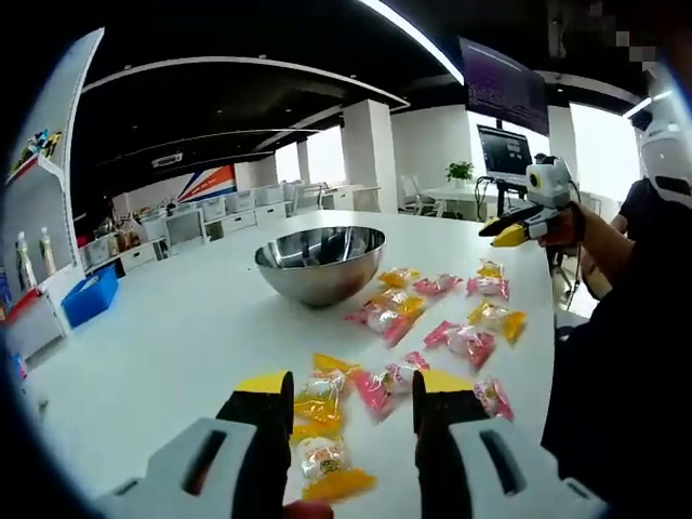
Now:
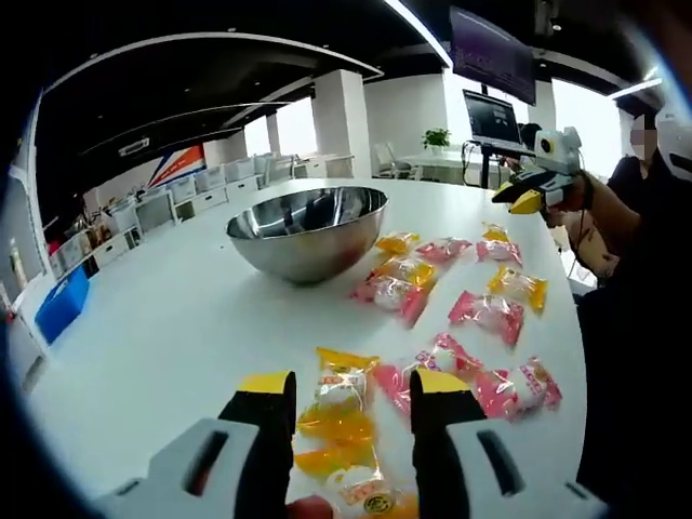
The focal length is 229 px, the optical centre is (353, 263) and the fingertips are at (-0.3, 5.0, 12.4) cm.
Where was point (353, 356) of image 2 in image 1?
[340, 362]
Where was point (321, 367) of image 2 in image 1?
[314, 367]
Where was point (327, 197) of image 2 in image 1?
[338, 235]
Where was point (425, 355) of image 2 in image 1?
[393, 366]
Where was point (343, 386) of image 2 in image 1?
[326, 381]
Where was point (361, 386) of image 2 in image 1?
[339, 383]
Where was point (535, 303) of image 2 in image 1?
[508, 334]
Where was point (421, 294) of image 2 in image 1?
[406, 321]
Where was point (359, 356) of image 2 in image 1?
[345, 362]
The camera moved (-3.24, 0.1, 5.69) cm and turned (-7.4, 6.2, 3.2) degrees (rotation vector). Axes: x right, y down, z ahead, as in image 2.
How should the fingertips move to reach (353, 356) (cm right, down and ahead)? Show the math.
Same point in image 1: (340, 362)
Lens distortion: small
Without the rotation = (340, 362) rotated by (7.4, -6.2, -3.2) degrees = (321, 331)
Parallax in x = 321 - 353 = -32 px
Pixels from centre = 321 - 353 = -32 px
Depth = (focal length * move right - pixels from centre * move ahead) / parallax = (229 * (-3.24) - (-32) * 5.69) / (-32) = (-741.96 - (-182.08)) / (-32) = -559.88 / (-32) = 17.5 cm
Right of the camera ≈ 0.0 cm
Down from the camera ≈ 7.5 cm
Offset = (right, down, depth) - fingertips = (0.0, 7.5, 17.5) - (-0.3, 5.0, 12.4) = (0.3, 2.5, 5.1) cm
Between the fingers? no
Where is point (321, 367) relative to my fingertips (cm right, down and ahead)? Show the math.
Same point in image 1: (314, 367)
Lens distortion: too large to triangulate
Depth by eye ≈ 15.8 cm
Right of the camera ≈ -2.4 cm
Down from the camera ≈ 7.8 cm
Offset = (right, down, depth) - fingertips = (-2.4, 7.8, 15.8) - (-0.3, 5.0, 12.4) = (-2.1, 2.8, 3.4) cm
Between the fingers? no
